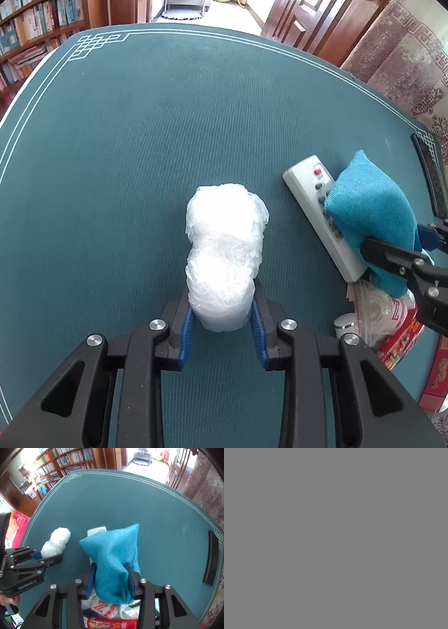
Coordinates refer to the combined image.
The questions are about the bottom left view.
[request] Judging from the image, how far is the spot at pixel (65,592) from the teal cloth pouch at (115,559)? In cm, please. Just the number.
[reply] 7
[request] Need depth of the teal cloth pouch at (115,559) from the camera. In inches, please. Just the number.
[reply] 4
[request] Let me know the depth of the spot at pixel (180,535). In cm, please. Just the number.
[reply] 17
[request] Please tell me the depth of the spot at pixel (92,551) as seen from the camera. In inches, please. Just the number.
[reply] 5
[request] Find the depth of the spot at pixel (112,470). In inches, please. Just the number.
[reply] 10
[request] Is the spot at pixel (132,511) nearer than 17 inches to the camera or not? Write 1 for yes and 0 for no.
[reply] 1
